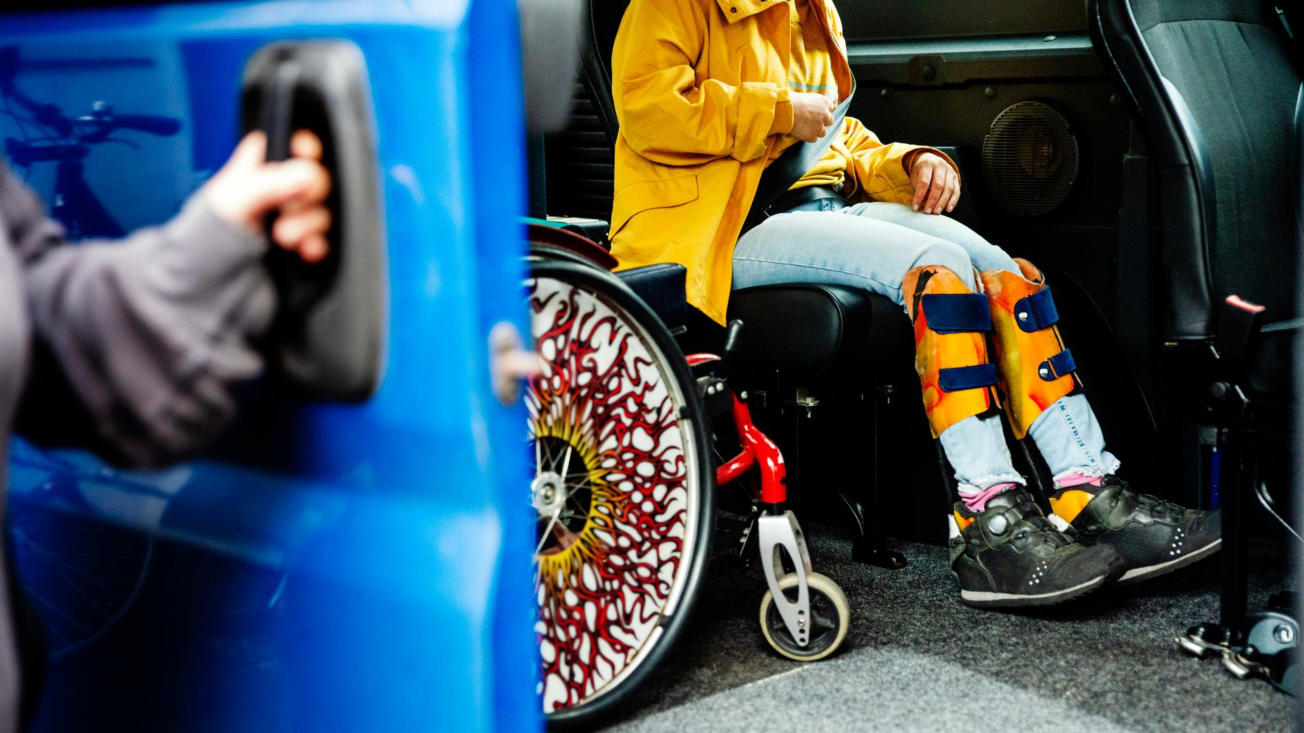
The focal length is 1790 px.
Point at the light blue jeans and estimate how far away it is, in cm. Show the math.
Location: (881, 271)
Edges: (799, 206), (1101, 475)
Span in the image = sqrt((1101 - 799)**2 + (475 - 206)**2) = 404 px
Actual span ~ 57.0 cm
Depth = focal length * actual span / span in the image = 1790 * 57.0 / 404 = 252.5 cm
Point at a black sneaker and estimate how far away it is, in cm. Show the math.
Location: (1023, 556)
Edges: (951, 540), (1116, 577)
Span in the image = sqrt((1116 - 951)**2 + (577 - 540)**2) = 169 px
Actual span ~ 23.1 cm
Depth = focal length * actual span / span in the image = 1790 * 23.1 / 169 = 244.7 cm
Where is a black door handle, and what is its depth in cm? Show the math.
Location: (358, 250)
Edges: (310, 41), (342, 398)
Span in the image = sqrt((342 - 310)**2 + (398 - 41)**2) = 358 px
Actual span ~ 29.2 cm
Depth = focal length * actual span / span in the image = 1790 * 29.2 / 358 = 146.0 cm
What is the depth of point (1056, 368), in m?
2.501
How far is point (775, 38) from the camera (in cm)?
268.1
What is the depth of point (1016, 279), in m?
2.534
